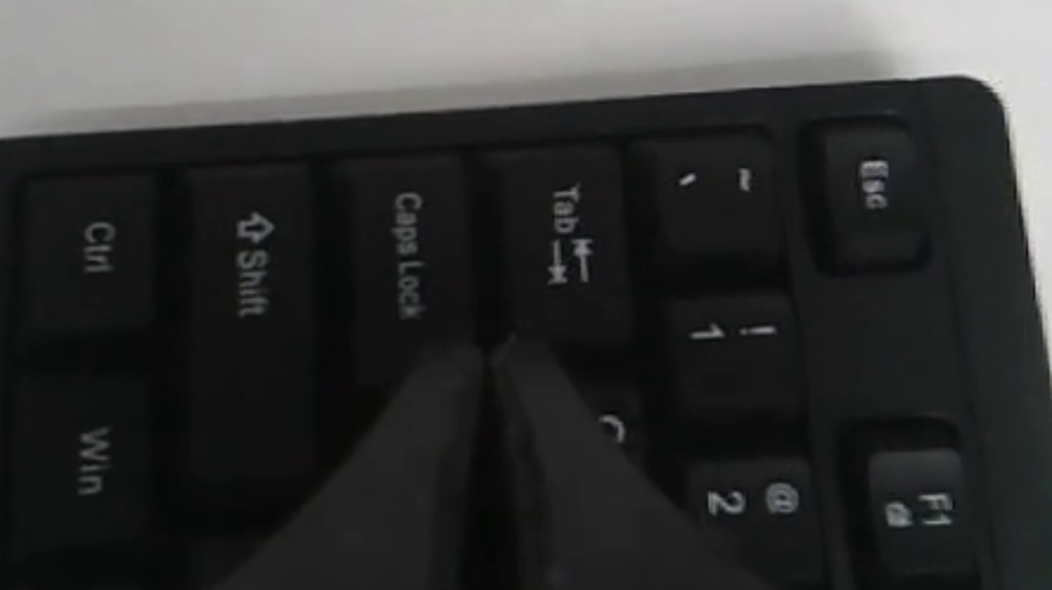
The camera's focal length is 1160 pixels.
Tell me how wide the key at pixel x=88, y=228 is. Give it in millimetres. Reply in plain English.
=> Around 16 mm, I'd say.
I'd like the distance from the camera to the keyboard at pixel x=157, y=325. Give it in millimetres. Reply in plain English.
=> 139 mm or so.
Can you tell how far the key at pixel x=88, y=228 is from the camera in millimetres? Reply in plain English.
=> Looks like 142 mm.
